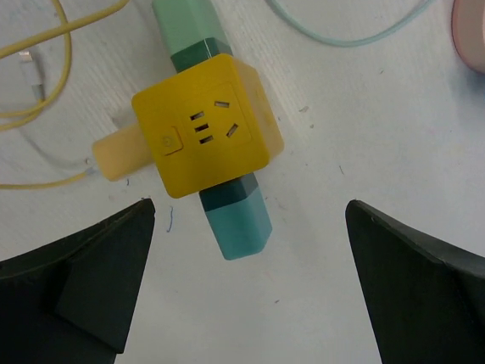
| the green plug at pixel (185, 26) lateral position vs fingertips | Left: 3.3 centimeters. |
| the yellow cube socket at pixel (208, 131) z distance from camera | 16.4 centimeters. |
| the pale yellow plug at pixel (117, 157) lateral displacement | Left: 7.7 centimeters. |
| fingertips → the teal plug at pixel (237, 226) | 3.7 centimeters. |
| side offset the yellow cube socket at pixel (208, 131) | Left: 2.0 centimeters. |
